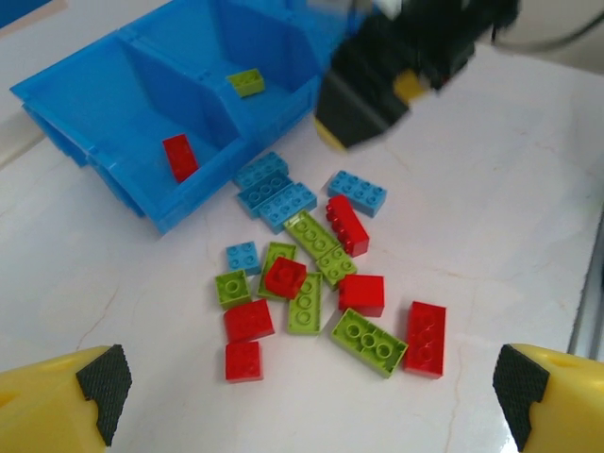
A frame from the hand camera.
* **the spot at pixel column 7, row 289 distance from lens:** 41cm.
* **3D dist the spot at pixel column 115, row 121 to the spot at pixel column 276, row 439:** 47cm.
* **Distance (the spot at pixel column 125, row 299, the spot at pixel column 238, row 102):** 25cm.
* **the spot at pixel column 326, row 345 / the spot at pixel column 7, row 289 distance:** 36cm.
